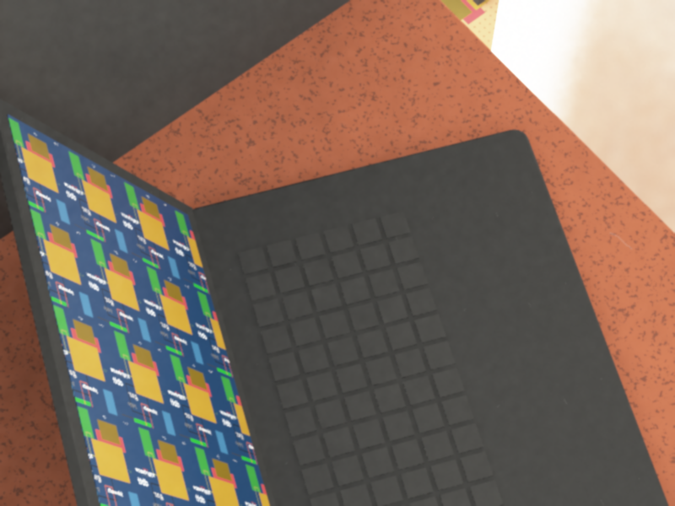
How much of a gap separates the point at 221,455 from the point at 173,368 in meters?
0.058

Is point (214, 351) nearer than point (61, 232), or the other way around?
point (61, 232)

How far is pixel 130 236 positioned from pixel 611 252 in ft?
1.046

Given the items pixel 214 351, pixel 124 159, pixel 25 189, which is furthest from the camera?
pixel 124 159

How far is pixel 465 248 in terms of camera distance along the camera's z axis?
1.144 meters

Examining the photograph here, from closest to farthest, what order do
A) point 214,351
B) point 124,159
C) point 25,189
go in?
1. point 25,189
2. point 214,351
3. point 124,159

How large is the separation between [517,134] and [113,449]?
0.396 m

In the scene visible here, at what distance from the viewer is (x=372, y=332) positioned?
3.664ft

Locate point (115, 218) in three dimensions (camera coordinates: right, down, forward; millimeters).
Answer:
(-130, -20, 1043)

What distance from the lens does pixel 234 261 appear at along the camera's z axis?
3.736 feet

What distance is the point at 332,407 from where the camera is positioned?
1.094m

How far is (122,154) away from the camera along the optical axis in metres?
1.184

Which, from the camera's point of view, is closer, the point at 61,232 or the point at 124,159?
the point at 61,232

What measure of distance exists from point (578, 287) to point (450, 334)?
89 mm

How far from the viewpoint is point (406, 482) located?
1074 millimetres

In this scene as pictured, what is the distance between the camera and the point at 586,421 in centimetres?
109.3

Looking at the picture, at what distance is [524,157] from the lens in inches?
46.21

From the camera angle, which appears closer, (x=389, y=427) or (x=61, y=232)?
(x=61, y=232)

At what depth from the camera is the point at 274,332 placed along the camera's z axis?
1.116 m

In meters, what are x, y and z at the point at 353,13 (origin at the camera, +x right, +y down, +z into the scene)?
(0.011, -0.167, 1.237)

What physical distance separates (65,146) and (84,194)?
31 millimetres

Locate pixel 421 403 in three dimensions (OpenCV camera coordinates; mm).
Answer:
(52, 93, 1097)

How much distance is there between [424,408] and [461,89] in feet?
0.783
